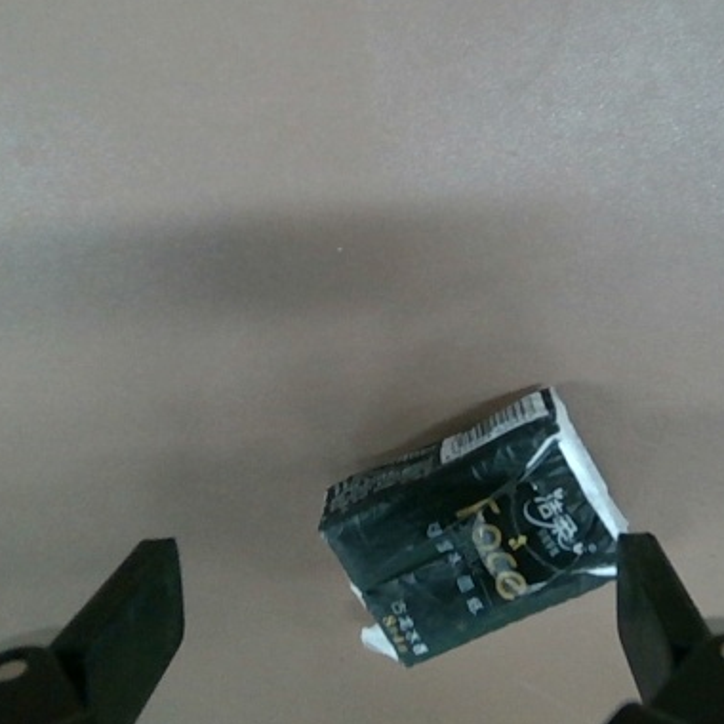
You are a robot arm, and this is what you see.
Prompt: Tell me how far into the scene the teal packet at (492,524) sits, measured from the camera. Answer in mm.
Response: Somewhere near 195 millimetres.

Prompt: The teal packet at (492,524), length end to end, in mm?
Response: About 75 millimetres.

Prompt: the teal packet at (492,524) broader than 100 millimetres
Write 1 for yes and 0 for no.
Response: 0

